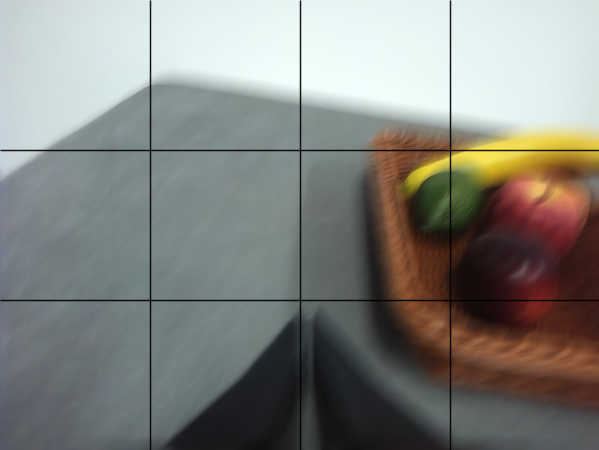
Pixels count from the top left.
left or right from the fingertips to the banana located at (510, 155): right
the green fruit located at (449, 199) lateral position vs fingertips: 0.115 m to the right
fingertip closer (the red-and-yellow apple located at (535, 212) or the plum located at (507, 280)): the plum
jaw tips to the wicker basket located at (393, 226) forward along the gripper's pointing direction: 0.162 m
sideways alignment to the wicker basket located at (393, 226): 0.057 m to the right
